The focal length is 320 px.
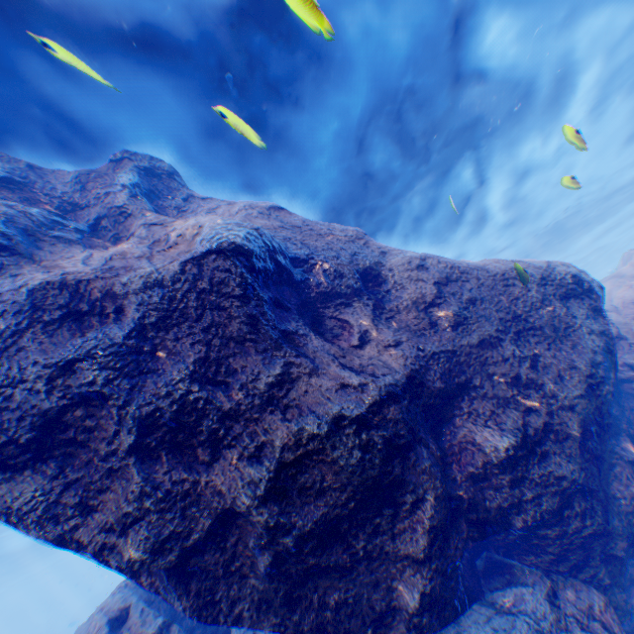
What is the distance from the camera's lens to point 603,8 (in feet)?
29.7

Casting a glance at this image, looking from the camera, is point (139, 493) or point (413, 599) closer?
point (139, 493)

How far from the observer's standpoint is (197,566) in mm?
3129

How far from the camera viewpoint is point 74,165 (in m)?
6.37

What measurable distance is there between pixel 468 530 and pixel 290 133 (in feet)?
28.3

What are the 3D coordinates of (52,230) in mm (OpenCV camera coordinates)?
(-4056, -1327, 4852)

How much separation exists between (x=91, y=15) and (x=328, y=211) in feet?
23.8

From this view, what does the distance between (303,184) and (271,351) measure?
23.0 feet

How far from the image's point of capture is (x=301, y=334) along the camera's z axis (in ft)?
14.3

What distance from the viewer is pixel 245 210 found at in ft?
20.1

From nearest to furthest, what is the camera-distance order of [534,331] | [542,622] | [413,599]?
[413,599]
[542,622]
[534,331]

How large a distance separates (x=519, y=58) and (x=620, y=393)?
946 cm

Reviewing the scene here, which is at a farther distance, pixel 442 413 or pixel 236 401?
pixel 442 413

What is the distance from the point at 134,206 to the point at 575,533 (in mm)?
8335

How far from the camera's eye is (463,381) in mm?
4602

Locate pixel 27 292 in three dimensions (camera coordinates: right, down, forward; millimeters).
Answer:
(-3265, -274, 3572)

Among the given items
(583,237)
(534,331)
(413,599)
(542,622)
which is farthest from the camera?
(583,237)

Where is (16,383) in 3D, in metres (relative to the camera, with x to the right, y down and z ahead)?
(-3.04, 0.68, 3.21)

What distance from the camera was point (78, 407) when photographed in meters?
3.24

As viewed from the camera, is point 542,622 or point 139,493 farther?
point 542,622

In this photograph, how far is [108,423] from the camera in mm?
3270

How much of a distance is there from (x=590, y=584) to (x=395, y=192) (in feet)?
36.5

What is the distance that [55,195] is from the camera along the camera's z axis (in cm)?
558
